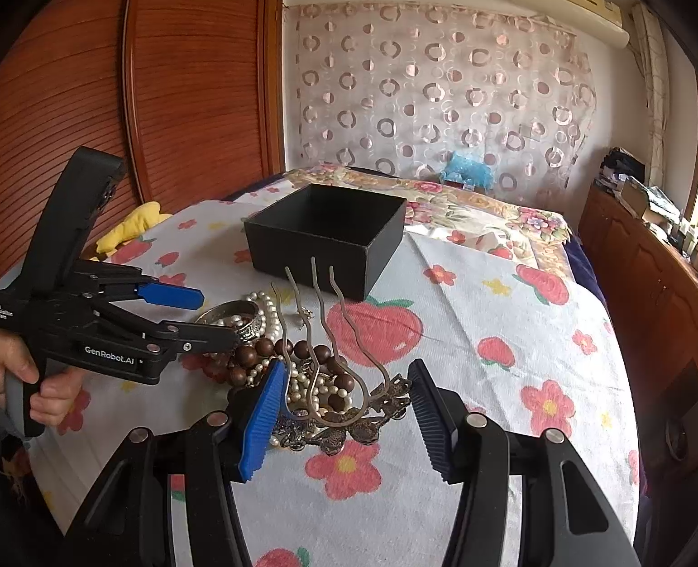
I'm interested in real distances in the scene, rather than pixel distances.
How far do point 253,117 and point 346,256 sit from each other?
125.2 centimetres

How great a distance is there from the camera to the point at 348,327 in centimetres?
22.3

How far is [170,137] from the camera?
2.429 feet

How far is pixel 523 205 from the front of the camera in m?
1.697

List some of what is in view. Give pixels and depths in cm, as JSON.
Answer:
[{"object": "wooden panel", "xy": [166, 105], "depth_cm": 66.3}, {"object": "yellow plush toy", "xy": [131, 222], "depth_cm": 51.0}, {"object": "bronze hair comb", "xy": [335, 353], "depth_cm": 19.4}]

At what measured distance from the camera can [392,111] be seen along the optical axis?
173.5 centimetres

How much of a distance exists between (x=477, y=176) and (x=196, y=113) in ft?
5.554

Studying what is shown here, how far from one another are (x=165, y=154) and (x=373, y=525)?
1094 millimetres

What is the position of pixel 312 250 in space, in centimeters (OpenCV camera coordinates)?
(-3.1, -2.8, 23.4)

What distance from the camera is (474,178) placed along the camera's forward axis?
167.7cm

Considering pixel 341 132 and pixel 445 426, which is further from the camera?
pixel 341 132

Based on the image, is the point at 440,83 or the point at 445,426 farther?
the point at 440,83

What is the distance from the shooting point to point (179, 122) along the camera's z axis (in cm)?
74.8

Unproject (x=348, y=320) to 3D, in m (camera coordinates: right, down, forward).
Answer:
(-0.001, 0.030, 0.226)

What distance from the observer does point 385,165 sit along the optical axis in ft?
6.606

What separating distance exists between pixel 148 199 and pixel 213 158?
353 mm

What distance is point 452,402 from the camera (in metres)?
0.080

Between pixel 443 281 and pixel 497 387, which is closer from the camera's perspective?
pixel 497 387
